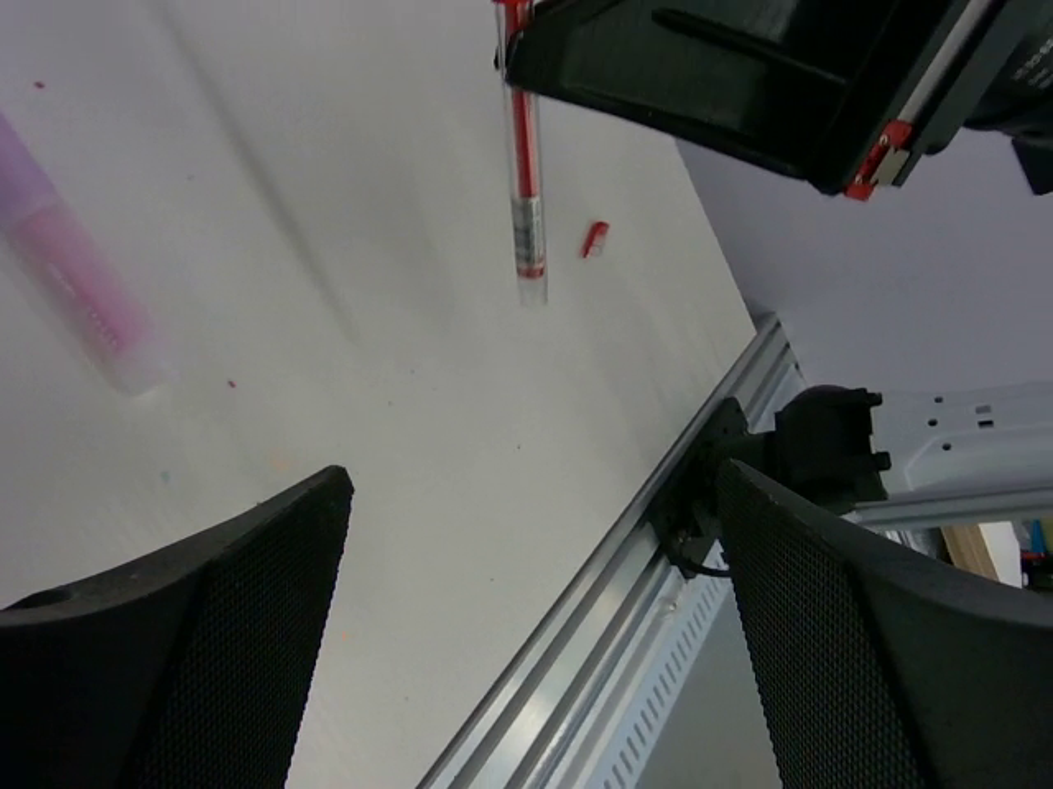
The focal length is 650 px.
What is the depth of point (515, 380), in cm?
42.1
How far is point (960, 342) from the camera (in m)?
0.70
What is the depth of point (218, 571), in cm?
8.9
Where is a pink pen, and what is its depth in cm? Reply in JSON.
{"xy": [63, 262], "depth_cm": 23.8}
